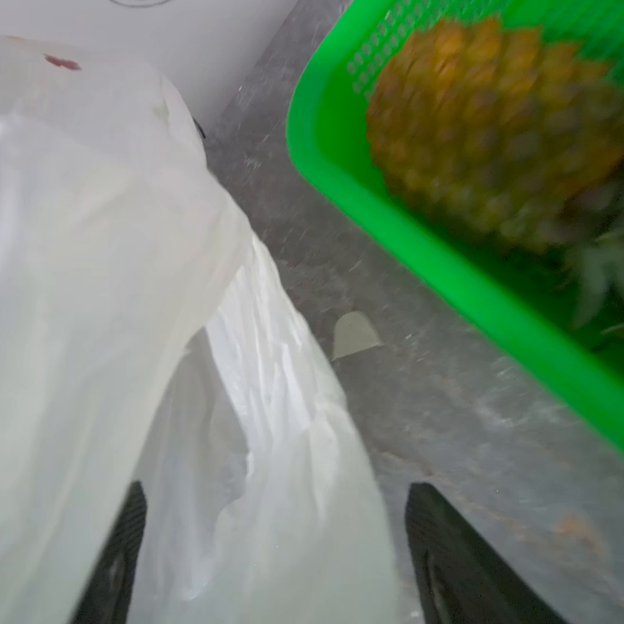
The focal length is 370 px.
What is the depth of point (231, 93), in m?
0.54
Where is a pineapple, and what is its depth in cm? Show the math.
Location: (504, 126)
Endpoints: (382, 71), (604, 182)
Span in the image = sqrt((604 - 382)^2 + (182 - 71)^2) = 248 px
Real span ≈ 11.9 cm
Depth = focal length * real span / span in the image = 370 * 11.9 / 248 = 17.8 cm
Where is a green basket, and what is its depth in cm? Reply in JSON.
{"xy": [615, 3], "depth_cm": 23.8}
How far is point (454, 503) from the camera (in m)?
0.21
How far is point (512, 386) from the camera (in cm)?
21.5
